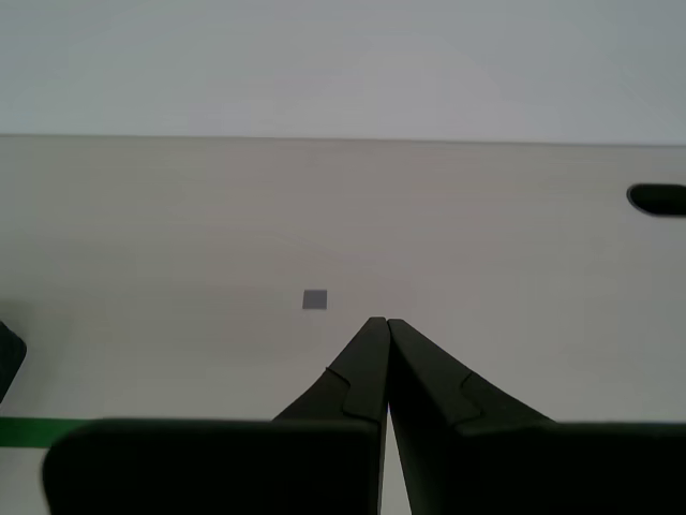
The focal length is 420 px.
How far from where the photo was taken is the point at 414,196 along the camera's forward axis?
0.550 m

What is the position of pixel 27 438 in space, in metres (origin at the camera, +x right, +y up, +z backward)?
(-0.286, -0.158, -0.365)

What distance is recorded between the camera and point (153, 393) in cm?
38.9

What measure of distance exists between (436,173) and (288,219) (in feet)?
0.709

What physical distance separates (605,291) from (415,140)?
32.9 centimetres

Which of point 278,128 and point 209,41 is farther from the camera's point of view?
point 278,128

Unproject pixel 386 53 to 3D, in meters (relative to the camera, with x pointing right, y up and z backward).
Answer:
(0.048, 0.271, -0.543)

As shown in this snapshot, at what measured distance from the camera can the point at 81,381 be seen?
1.300 ft

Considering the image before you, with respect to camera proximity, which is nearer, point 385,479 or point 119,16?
point 385,479

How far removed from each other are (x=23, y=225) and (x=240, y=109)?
0.323m

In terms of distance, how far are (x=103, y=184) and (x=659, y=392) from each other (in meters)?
0.700

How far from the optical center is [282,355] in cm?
41.3

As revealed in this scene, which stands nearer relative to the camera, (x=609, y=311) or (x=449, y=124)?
(x=609, y=311)

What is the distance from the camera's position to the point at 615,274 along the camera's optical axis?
473mm

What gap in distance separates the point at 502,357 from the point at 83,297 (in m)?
0.453

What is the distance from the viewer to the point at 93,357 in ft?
1.350

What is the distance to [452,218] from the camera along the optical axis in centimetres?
52.7

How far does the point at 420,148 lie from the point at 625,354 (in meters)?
0.370

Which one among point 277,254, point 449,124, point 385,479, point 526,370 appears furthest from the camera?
point 449,124

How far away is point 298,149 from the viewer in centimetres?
61.2

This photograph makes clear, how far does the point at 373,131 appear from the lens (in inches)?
24.91

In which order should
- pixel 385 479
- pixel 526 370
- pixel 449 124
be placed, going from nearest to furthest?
1. pixel 385 479
2. pixel 526 370
3. pixel 449 124

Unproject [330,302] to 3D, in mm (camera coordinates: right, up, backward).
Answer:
(-21, -46, -452)
